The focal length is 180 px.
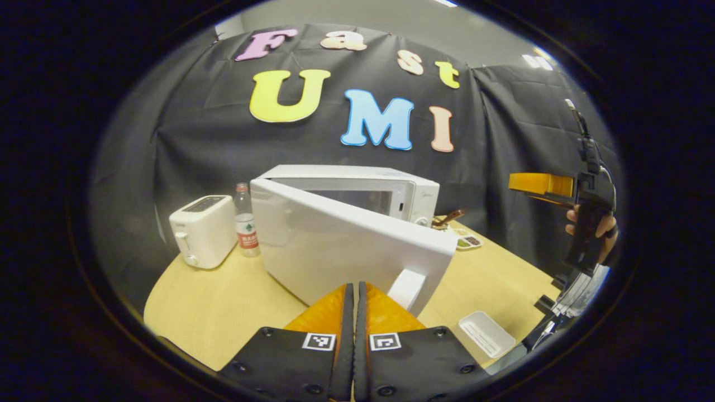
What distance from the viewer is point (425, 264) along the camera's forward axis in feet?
0.420

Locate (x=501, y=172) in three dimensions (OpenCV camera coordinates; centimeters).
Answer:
(93.1, -23.9, 85.6)

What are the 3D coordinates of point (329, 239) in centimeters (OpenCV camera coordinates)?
(-2.9, 4.2, 18.5)

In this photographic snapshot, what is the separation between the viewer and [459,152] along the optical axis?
36.39 inches

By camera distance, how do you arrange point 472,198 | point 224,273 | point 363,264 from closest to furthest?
point 363,264
point 224,273
point 472,198

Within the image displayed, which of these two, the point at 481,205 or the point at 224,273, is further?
the point at 481,205

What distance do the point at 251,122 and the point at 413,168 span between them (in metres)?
0.794

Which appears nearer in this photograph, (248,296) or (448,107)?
(248,296)

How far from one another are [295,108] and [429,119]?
70.2 centimetres

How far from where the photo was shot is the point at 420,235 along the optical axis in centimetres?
13.4

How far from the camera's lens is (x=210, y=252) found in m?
0.337

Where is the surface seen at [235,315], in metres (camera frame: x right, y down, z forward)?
(-0.247, 0.255, 0.229)

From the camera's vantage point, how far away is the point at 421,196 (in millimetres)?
418

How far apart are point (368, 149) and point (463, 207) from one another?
0.717 m

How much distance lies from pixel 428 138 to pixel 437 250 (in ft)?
3.011

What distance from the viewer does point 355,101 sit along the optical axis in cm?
68.4

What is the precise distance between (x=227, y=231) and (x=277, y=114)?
54.0 centimetres

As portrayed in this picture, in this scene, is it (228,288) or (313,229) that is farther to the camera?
(228,288)

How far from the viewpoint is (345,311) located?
0.093 m

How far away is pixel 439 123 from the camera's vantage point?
33.61 inches

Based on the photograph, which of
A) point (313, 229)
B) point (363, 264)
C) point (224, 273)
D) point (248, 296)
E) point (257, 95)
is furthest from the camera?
point (257, 95)

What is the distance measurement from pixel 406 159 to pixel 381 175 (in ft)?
1.498

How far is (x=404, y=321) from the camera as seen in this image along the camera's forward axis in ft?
0.256
